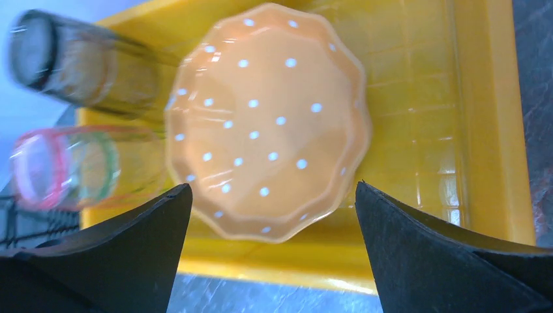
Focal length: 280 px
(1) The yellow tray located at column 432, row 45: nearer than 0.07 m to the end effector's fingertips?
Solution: no
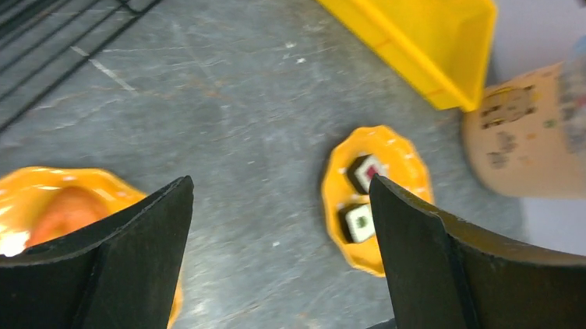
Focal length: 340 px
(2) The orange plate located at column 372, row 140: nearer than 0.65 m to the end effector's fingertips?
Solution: yes
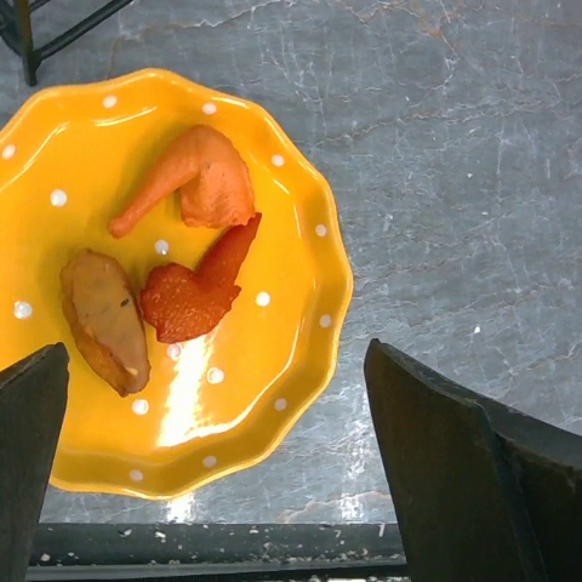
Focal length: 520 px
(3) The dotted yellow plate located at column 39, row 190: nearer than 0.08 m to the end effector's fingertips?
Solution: no
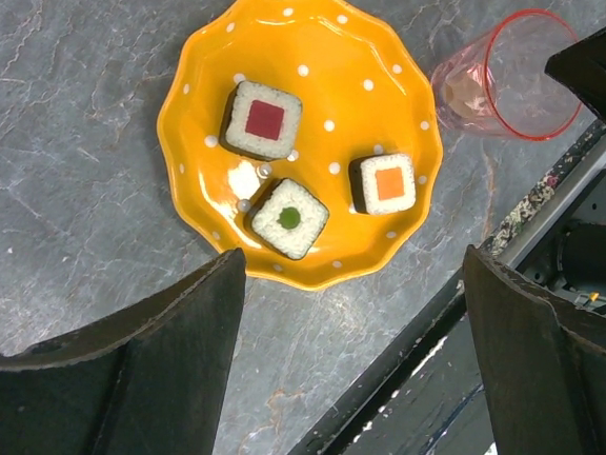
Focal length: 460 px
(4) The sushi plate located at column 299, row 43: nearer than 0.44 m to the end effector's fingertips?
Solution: yes
